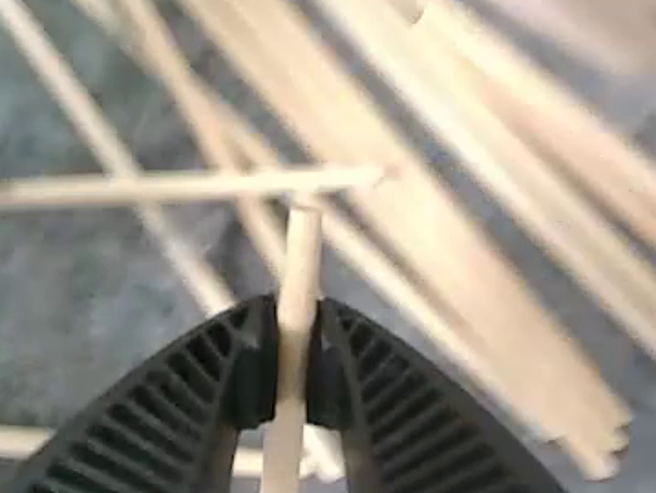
How much distance separates the camera from the point at <276, 161>? Give it in inches. No need to be exact. Format: JSON
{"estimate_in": 8}
When you look at this photo, can you tell me which of the two, the point at <167, 475> or the point at <156, 316>, is positioned farther away from the camera that took it? Format: JSON
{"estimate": "point at <156, 316>"}
Depth reading at the point at <72, 298>? Give it in inches. No need to be exact. Format: JSON
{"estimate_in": 8}
Does the point at <465, 435> lie beyond 7 in of the camera? Format: JSON
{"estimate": false}
Any idea how far the point at <72, 298> is from the point at <465, 435>? Give it in inches. No need to be exact. Format: JSON
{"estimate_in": 5}
How far from the camera would you say the point at <63, 398> is? Give it in inches. No need to be exact. Format: JSON
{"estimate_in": 8}
